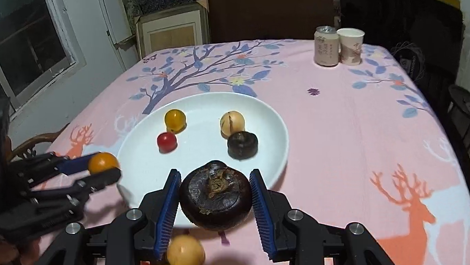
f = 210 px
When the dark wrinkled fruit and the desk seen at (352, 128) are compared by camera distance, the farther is the desk.
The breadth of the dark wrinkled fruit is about 3.9cm.
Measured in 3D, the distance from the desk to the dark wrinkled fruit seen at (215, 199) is 29.8cm.
